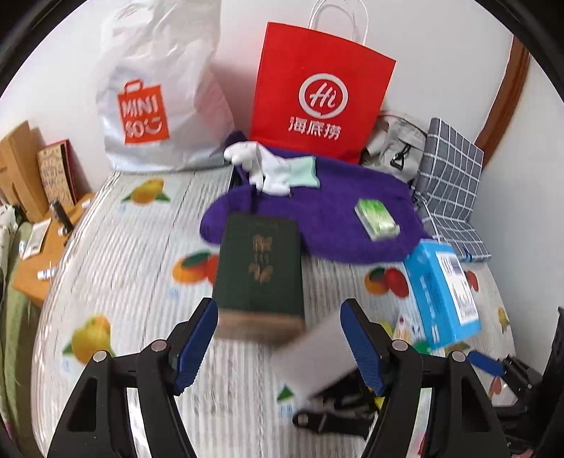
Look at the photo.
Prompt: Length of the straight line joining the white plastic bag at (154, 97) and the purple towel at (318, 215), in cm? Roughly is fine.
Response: 30

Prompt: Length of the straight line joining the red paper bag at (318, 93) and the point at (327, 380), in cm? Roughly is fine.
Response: 40

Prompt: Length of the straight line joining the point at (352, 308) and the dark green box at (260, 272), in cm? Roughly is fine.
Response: 10

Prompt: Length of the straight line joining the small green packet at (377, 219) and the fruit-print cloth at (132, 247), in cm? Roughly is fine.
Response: 36

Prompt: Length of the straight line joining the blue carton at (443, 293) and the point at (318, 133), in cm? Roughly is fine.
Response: 34

